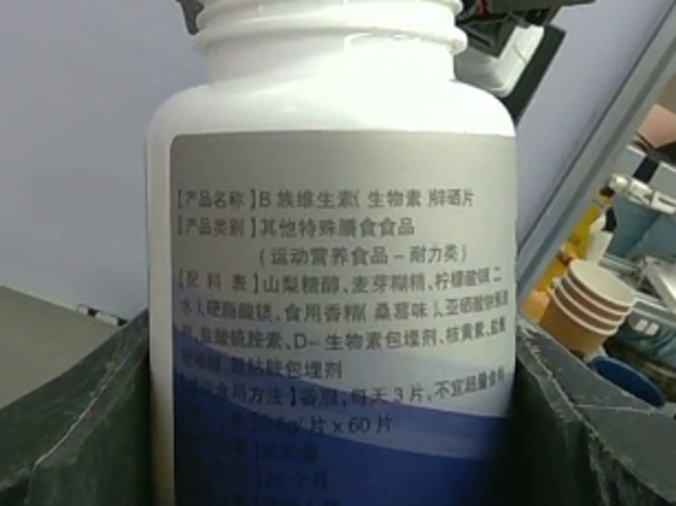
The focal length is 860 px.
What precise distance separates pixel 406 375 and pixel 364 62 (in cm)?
3.7

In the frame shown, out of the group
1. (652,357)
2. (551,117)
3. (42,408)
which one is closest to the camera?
(42,408)

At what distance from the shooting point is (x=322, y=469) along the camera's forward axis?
3.86 inches

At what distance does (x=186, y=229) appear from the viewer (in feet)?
0.340

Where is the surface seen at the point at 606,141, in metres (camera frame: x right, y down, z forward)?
(0.240, -0.100, 0.768)

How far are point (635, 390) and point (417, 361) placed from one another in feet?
3.063

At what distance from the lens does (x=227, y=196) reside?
0.100 meters

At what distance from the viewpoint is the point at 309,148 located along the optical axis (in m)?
0.097

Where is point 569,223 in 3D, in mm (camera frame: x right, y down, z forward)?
(217, -28, 809)

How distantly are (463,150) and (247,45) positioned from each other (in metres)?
0.029

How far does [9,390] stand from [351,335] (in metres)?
0.654

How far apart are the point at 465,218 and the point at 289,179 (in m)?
0.022

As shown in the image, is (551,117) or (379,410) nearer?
(379,410)

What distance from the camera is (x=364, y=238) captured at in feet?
0.321

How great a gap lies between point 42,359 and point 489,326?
27.07 inches

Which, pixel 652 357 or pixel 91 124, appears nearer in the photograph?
pixel 91 124

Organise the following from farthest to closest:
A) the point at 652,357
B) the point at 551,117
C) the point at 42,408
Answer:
the point at 652,357
the point at 551,117
the point at 42,408

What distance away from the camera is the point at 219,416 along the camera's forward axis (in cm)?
10.1

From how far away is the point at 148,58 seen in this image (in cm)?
74.0

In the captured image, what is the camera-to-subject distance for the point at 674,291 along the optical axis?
1.420 m

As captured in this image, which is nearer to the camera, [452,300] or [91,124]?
[452,300]

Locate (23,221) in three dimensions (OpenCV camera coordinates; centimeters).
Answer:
(-30.1, -3.1, 81.6)

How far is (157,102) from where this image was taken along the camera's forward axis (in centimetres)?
76.1
